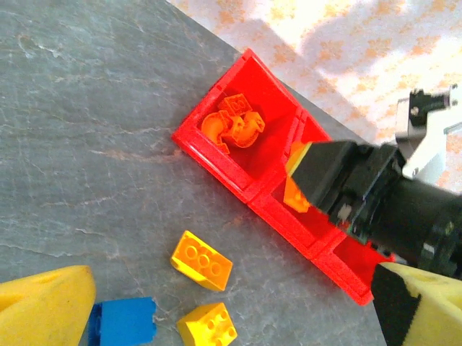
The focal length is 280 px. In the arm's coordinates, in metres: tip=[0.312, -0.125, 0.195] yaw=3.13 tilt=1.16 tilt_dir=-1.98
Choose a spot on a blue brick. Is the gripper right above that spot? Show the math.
Blue brick: pixel (123, 321)
Spot straight below the gripper: (75, 317)
Offset right in the picture ≈ 0.025 m
Offset up in the picture ≈ -0.003 m
Picture right, in the arm's axes = (cos(yaw), sin(yaw)) = (cos(3.13), sin(3.13)) = (-1.000, 0.012)
Picture up, in the arm's axes = (-sin(yaw), cos(yaw)) = (-0.012, -1.000)
Move = offset right · picture right + offset up · picture up = 0.025 · (-1.000, 0.012) + (-0.003) · (-0.012, -1.000) = (-0.025, 0.003) m
Goal = tip + move = (0.312, -0.125) + (-0.025, 0.003) = (0.287, -0.122) m
Distance to move = √((-0.025)² + 0.003²) = 0.025 m
Lined up (within 0.02 m)? 0.025 ≥ 0.02, so no
